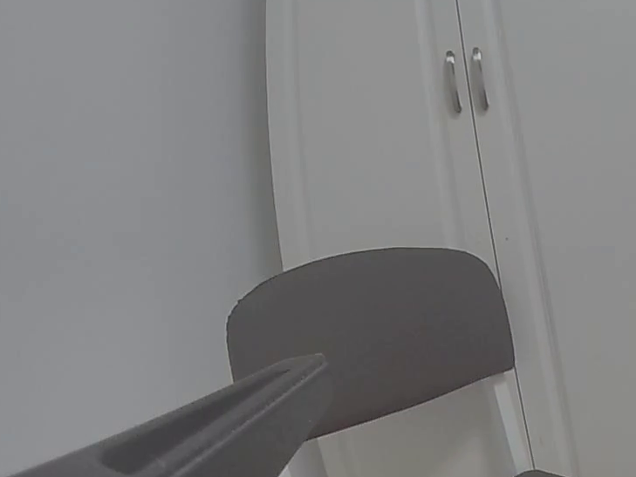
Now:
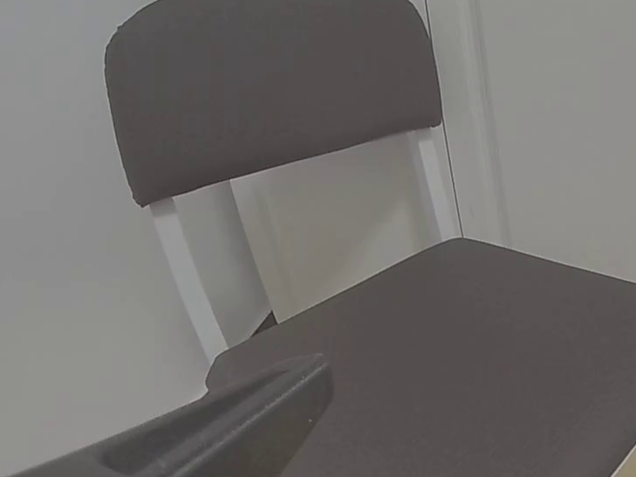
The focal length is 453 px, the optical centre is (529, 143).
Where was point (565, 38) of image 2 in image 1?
[621, 282]
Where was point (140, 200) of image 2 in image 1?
hidden
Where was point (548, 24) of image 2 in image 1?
[604, 271]
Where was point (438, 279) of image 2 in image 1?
out of view
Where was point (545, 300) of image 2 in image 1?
out of view
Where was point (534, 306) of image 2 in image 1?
out of view
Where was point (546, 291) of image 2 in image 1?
out of view
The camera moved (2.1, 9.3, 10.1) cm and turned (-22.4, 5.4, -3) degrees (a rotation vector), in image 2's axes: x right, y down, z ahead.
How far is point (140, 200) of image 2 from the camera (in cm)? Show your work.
In image 1: hidden, so can't triangulate
Depth by eye ≈ 34.6 cm
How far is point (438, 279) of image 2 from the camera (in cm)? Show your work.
In image 1: out of view, so can't triangulate
Depth by eye ≈ 50.7 cm
